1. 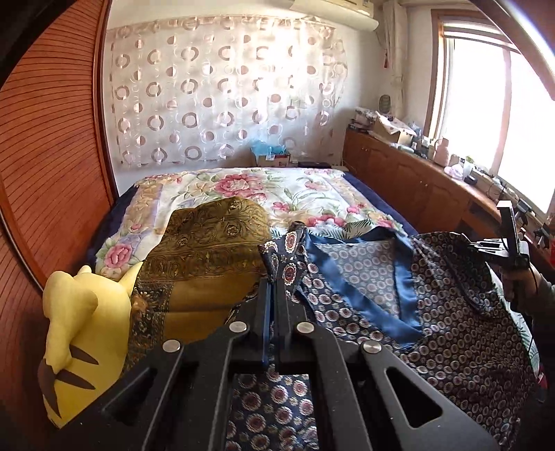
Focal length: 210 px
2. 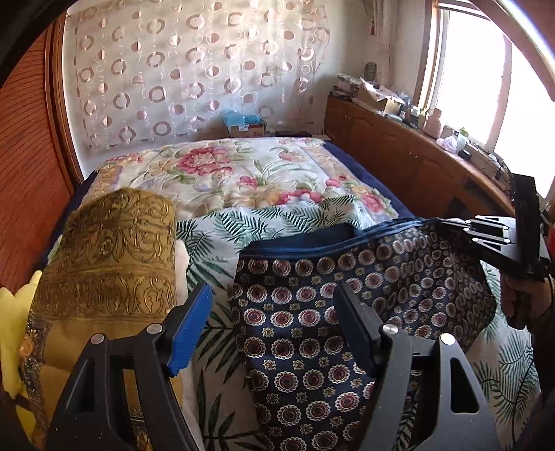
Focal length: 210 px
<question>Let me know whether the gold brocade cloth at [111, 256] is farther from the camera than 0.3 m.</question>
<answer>No.</answer>
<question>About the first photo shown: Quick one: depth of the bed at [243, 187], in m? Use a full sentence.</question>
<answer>Looking through the camera, the bed at [243, 187] is about 1.09 m away.</answer>
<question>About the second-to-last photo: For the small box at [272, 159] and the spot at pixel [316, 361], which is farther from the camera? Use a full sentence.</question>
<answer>Of the small box at [272, 159] and the spot at pixel [316, 361], the one farther from the camera is the small box at [272, 159].</answer>
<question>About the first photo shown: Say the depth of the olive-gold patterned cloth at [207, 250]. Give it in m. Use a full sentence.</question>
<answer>Along the camera's viewing axis, the olive-gold patterned cloth at [207, 250] is 0.24 m out.</answer>
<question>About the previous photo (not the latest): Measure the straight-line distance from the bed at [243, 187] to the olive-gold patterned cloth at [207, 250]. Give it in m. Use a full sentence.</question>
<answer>The straight-line distance between the bed at [243, 187] and the olive-gold patterned cloth at [207, 250] is 0.89 m.</answer>
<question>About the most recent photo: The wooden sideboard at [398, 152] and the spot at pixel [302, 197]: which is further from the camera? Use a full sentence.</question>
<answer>Between the wooden sideboard at [398, 152] and the spot at pixel [302, 197], the object deeper in the scene is the wooden sideboard at [398, 152].</answer>
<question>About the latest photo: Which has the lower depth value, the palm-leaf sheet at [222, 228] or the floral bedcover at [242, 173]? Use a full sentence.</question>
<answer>Of the two, the palm-leaf sheet at [222, 228] and the floral bedcover at [242, 173], the one nearest the camera is the palm-leaf sheet.</answer>
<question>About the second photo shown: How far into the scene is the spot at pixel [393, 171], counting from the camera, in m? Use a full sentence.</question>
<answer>The image puts the spot at pixel [393, 171] at a depth of 1.29 m.</answer>
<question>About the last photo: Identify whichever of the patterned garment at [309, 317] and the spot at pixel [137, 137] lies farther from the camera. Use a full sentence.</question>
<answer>Of the patterned garment at [309, 317] and the spot at pixel [137, 137], the more distant from the viewpoint is the spot at pixel [137, 137].</answer>
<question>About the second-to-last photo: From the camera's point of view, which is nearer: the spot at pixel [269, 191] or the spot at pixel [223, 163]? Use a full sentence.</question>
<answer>Of the spot at pixel [269, 191] and the spot at pixel [223, 163], nearest the camera position is the spot at pixel [269, 191].</answer>
